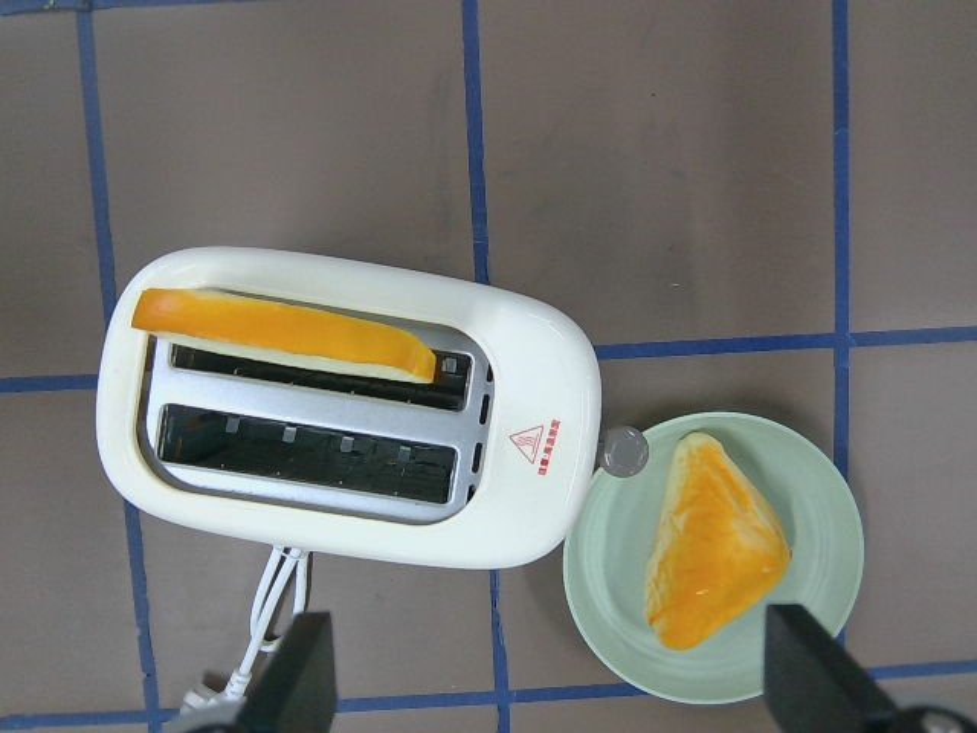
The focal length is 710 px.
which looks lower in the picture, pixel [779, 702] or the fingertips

pixel [779, 702]

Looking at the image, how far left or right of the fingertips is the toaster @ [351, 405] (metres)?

0.07 left

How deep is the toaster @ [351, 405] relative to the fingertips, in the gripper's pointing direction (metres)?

0.16

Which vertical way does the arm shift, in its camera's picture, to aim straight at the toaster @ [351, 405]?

up

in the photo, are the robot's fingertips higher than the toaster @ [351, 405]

no

